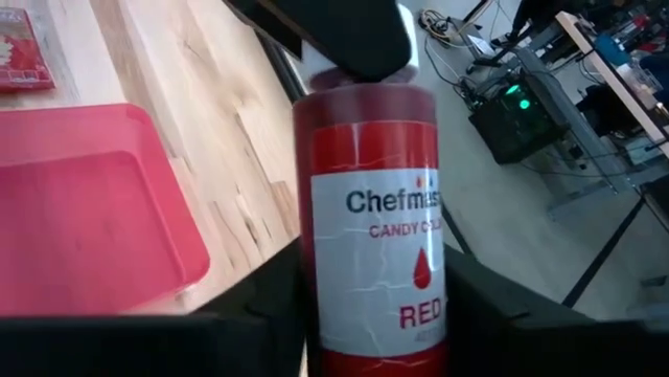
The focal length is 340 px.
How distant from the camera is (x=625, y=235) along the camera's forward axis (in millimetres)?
3346

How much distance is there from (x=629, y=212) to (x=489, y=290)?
484.6cm

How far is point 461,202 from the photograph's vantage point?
86.09 inches

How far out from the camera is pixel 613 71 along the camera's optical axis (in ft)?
6.999

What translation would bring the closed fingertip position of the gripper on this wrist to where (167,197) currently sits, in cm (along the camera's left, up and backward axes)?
(17.6, 1.3, -22.3)

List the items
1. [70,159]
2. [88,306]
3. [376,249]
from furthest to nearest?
[70,159] → [88,306] → [376,249]

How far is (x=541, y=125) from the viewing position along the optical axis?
2.415 meters

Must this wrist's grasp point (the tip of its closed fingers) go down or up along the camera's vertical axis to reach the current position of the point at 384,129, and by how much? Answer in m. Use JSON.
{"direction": "up", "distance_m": 0.031}

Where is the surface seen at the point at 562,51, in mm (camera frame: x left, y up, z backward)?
(-1733, 1070, -2569)

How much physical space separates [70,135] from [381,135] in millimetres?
363

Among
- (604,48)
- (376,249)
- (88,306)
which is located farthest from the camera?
(604,48)

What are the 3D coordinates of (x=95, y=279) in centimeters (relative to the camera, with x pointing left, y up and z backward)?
(21.7, -7.8, -30.3)

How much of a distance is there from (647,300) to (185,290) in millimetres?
3814

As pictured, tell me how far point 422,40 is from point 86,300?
10.382ft

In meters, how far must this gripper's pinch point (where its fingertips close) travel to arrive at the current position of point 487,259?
2.191

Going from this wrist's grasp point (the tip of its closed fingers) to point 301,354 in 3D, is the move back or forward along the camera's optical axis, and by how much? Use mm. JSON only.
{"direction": "back", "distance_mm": 26}

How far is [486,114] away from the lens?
2665 mm

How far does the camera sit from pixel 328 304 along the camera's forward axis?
7.3cm

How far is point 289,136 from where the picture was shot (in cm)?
50.6

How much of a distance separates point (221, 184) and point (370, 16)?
0.375 metres

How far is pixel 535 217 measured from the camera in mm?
2597

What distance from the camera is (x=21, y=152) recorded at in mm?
319

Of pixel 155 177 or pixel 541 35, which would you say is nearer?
pixel 155 177

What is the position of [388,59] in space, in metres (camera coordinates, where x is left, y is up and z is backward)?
(-0.011, 0.028, -0.072)

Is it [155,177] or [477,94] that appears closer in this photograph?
[155,177]

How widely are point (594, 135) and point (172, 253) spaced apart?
115.38 inches
